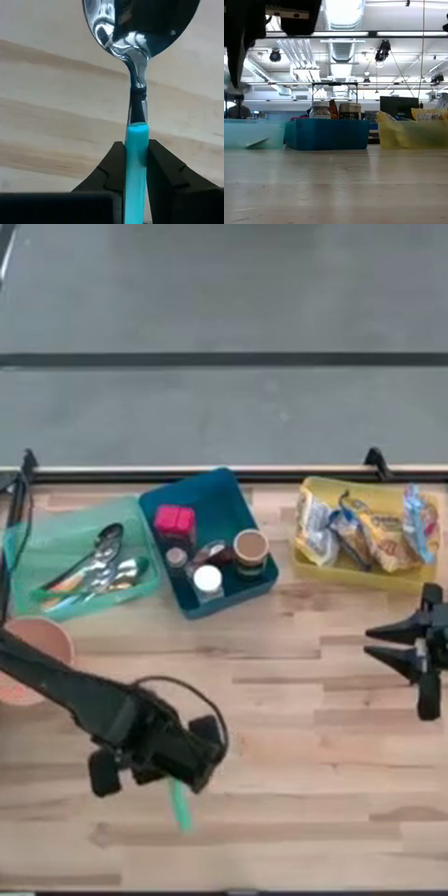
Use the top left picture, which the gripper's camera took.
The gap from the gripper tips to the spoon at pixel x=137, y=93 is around 1.3 in.
